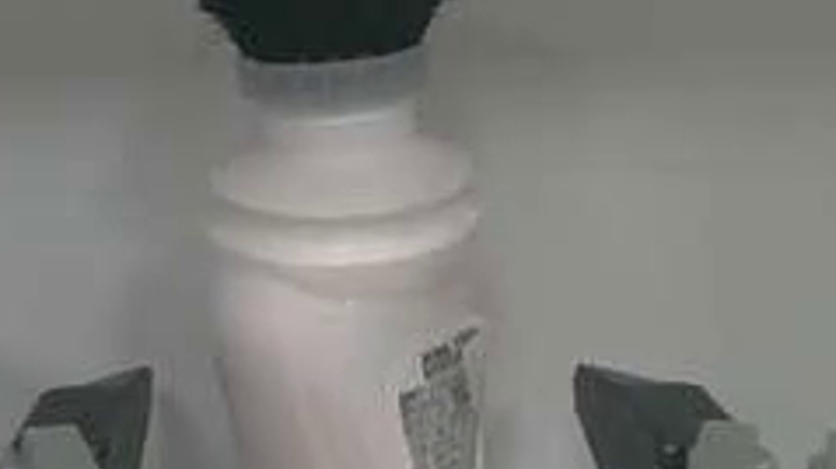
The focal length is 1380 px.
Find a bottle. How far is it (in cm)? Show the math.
Location: (341, 225)
Edges: (220, 252), (471, 238)
Apparent span = sqrt((471 - 220)^2 + (252 - 238)^2) = 251 px
True span: about 3.5 cm
Depth = focal length * true span / apparent span = 1380 * 3.5 / 251 = 19.2 cm
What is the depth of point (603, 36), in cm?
22.7
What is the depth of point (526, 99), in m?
0.229
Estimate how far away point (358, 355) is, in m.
0.187
